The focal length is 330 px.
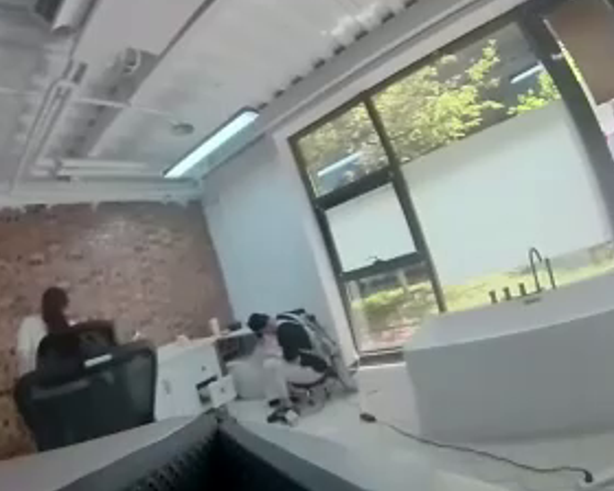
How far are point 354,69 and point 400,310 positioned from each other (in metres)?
3.879

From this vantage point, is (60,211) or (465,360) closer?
(465,360)

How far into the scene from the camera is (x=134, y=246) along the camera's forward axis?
5350mm

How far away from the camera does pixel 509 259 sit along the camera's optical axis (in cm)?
476.2

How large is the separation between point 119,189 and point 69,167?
1455 mm

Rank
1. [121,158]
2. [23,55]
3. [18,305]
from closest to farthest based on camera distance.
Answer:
[23,55] → [18,305] → [121,158]

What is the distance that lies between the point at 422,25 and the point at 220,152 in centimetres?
415.4

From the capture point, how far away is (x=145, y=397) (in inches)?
64.98

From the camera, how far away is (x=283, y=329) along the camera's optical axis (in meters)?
4.655

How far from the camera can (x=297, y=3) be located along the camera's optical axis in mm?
3460

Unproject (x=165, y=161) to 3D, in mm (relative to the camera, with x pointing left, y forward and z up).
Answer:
(2729, 5946, 1715)

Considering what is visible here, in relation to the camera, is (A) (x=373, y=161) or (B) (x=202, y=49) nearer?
(B) (x=202, y=49)

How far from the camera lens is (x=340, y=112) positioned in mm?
5718

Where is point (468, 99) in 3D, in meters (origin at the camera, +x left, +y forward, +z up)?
(-2.508, 4.811, 2.135)

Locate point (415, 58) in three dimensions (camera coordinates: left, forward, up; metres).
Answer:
(-1.794, 4.842, 2.831)

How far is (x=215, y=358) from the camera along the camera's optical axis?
5321 mm

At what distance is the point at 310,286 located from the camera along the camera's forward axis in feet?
19.428

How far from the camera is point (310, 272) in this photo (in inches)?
232.17

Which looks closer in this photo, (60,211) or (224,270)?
(60,211)

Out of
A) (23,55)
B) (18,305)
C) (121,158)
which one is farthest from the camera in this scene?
(121,158)

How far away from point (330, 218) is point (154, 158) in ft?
11.544

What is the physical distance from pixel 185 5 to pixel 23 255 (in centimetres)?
407.9

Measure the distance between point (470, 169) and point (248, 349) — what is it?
4.689 meters
